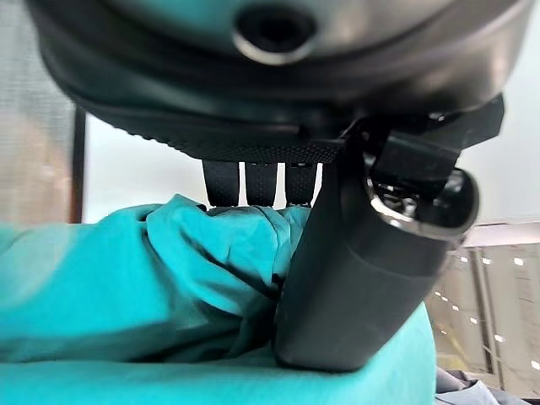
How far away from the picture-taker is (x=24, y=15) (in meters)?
0.556

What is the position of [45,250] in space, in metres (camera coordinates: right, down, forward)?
(-0.086, 0.014, 0.092)

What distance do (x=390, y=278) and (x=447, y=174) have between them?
0.031 metres

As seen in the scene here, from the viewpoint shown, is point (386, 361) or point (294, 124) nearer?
point (294, 124)

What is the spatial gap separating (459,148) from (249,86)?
0.053 metres

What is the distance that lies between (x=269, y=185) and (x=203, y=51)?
0.292ft

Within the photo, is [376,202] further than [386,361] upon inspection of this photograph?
No

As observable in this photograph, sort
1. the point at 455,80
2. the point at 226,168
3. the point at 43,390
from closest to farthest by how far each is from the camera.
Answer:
the point at 455,80
the point at 43,390
the point at 226,168

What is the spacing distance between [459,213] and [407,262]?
0.77 inches

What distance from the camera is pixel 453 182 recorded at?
7.3 cm

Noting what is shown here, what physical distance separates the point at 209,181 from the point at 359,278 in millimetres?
87

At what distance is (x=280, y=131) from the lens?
0.213 feet

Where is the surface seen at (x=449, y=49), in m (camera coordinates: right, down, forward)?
(0.030, -0.029, 0.046)

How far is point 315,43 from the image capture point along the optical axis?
0.046 m

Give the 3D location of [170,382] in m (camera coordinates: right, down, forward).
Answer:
(-0.034, 0.052, 0.079)

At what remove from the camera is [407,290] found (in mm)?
69

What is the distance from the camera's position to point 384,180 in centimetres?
6.8

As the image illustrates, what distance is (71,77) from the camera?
0.170 feet

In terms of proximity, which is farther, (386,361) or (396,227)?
(386,361)

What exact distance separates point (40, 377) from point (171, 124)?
0.291 ft

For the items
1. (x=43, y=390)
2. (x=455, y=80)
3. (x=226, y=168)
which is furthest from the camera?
(x=226, y=168)

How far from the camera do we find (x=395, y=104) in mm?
57

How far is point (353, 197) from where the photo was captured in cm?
6.4
